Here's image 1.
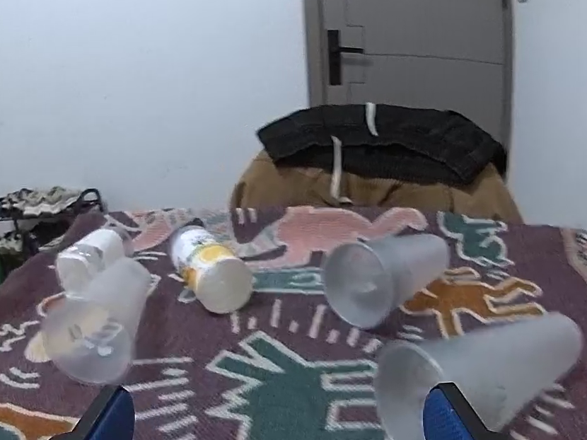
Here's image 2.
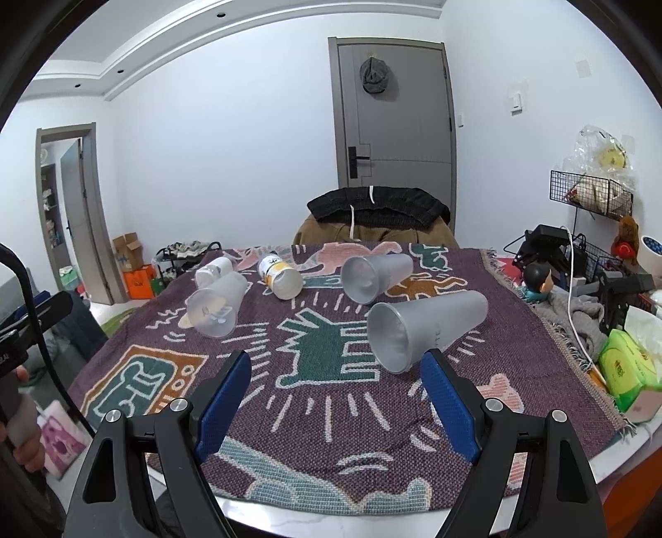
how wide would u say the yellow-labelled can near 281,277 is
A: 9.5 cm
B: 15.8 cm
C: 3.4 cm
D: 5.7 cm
D
